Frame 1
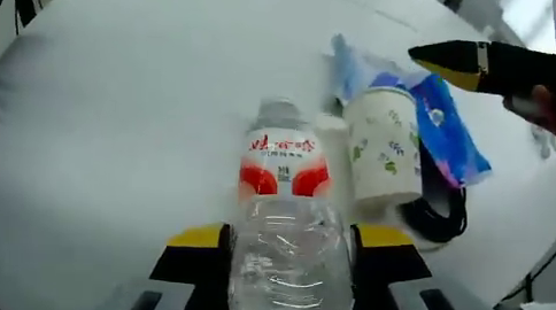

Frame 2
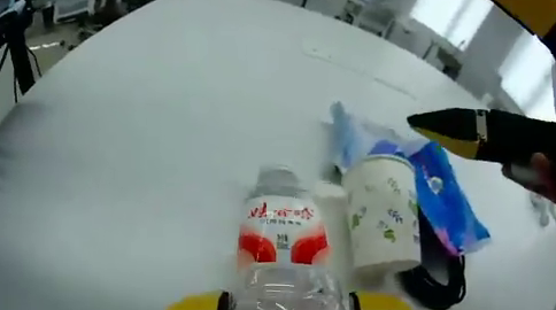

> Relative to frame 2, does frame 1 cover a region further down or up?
down
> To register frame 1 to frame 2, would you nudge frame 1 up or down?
down
